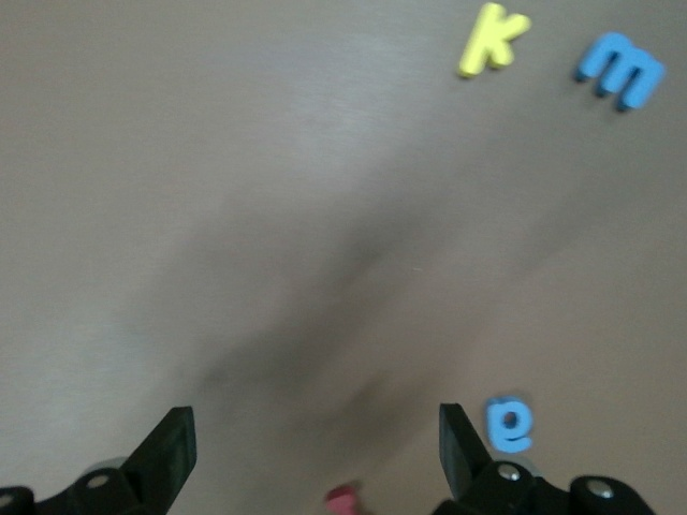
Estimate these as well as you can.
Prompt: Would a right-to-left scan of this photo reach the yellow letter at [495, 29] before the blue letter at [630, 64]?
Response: No

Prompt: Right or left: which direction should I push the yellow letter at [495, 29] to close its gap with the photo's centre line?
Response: Left

